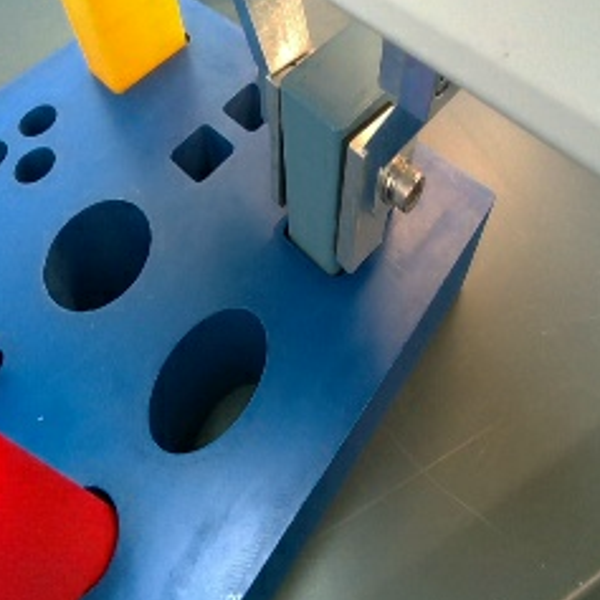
Operator: Looking at this photo, would you say pixel (401, 482) is nearer to the camera than pixel (297, 51)?
Robot: no
Operator: I'm trying to figure out if pixel (469, 168) or pixel (196, 173) is closer to the camera. Which?
Robot: pixel (196, 173)
Operator: Tell me how far into the scene pixel (421, 421) sits, measured from the camera. Answer in centimeters. Roughly is fine. Just the number.
Robot: 17
Operator: Check whether the distance from the camera to pixel (82, 494) is below 5 centimeters.
Robot: no
Operator: Not the pixel distance, the real one: how far is pixel (297, 51) from pixel (469, 168), in centimeters? Roughly is fine. Just the number.
Robot: 15
Operator: Find the real distance, not the image one, between pixel (401, 482) and pixel (421, 421). Answer in centimeters. Roughly is fine. Just the number.
Robot: 2
Operator: Pixel (196, 173) to pixel (487, 148), how far, in centimeters? Roughly is fine. Just the number.
Robot: 18
